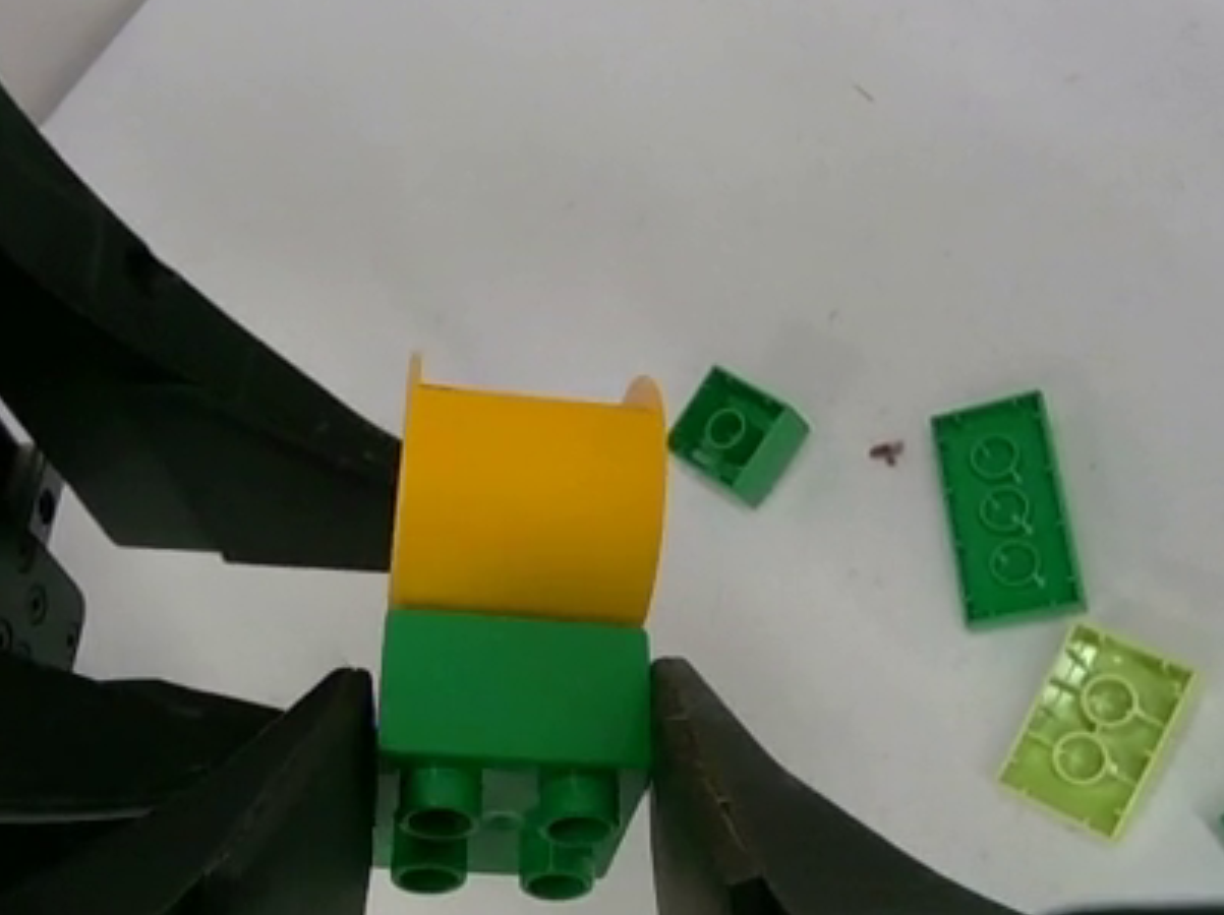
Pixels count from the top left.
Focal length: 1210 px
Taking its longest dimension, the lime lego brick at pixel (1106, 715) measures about 5 centimetres.
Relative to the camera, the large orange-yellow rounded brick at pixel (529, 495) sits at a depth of 14 centimetres.
